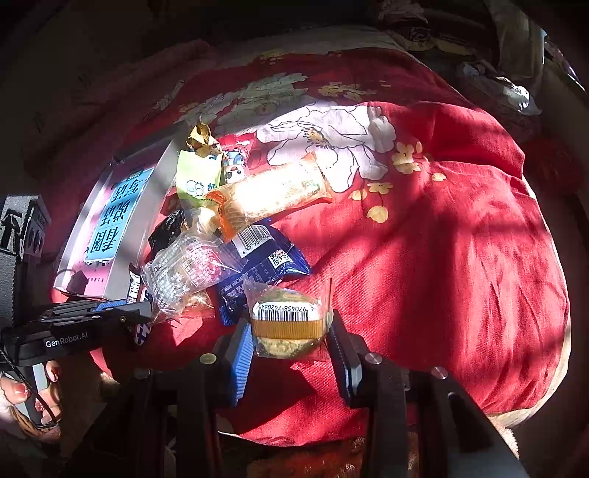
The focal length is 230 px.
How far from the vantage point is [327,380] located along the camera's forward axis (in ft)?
0.41

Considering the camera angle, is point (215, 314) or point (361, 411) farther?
point (215, 314)

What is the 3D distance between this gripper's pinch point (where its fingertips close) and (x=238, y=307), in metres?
0.04

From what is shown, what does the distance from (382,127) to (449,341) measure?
0.20 metres

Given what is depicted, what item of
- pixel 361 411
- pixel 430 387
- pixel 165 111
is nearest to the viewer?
pixel 430 387

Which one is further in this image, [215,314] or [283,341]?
[215,314]

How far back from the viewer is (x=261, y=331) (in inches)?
4.05

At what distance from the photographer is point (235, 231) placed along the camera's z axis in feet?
0.52

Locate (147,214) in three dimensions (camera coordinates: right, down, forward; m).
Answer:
(-0.179, -0.054, 0.237)

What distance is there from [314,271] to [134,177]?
373 mm

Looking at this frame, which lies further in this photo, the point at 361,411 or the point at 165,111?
the point at 165,111

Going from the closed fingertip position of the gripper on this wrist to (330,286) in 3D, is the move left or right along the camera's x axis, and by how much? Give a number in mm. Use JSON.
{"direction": "right", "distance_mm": 24}

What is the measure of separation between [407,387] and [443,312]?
0.261ft

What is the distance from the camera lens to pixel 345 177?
195 millimetres

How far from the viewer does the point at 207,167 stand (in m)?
0.17

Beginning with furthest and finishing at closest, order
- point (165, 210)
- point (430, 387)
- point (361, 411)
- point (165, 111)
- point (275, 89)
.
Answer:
point (165, 111) → point (275, 89) → point (165, 210) → point (361, 411) → point (430, 387)

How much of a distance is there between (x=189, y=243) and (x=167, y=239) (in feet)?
0.12

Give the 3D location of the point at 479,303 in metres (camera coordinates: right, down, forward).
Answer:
(0.128, 0.031, 0.113)

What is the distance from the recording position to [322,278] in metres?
0.15

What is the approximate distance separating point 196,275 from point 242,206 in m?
0.06

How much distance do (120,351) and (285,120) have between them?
1.039 feet

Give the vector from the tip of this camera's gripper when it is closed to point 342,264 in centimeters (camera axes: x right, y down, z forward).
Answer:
(3.3, -3.2, 1.9)

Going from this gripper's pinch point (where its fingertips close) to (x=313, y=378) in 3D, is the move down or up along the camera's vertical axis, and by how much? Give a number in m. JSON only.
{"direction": "down", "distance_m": 0.040}

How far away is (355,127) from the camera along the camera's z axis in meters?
0.20

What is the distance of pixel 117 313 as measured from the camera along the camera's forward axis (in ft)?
0.45

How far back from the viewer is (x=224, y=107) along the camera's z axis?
337mm

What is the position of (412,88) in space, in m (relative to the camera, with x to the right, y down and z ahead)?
(0.193, -0.270, 0.245)
